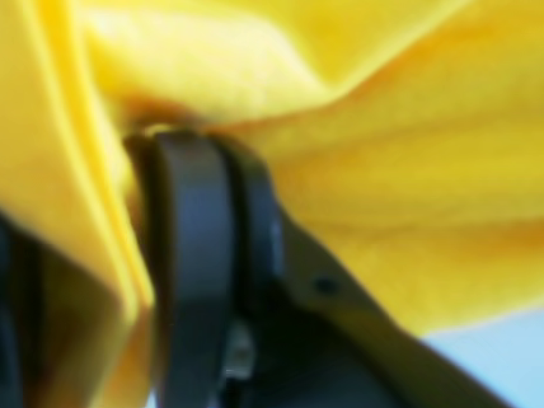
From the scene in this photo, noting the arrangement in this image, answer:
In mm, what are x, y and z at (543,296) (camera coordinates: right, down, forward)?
(43, 15, 126)

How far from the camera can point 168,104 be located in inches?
4.02

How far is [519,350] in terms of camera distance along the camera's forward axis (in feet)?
0.436

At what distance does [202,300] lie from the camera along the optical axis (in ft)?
0.293

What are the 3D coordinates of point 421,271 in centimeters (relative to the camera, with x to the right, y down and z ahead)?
(2.3, 1.1, 11.8)

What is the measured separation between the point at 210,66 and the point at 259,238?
0.027m

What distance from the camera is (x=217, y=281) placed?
0.293 feet

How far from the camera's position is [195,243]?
89 millimetres

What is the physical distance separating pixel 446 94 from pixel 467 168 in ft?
0.038

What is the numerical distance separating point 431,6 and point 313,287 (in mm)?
44

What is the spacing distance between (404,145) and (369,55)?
0.016 meters

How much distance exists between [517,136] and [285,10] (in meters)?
0.040

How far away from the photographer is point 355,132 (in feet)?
0.361

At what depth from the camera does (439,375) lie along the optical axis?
0.252ft

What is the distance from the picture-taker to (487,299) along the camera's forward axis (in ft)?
0.397

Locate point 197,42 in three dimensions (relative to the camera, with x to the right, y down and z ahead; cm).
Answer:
(-1.1, -2.3, 10.0)

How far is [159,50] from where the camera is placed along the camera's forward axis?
9.9cm
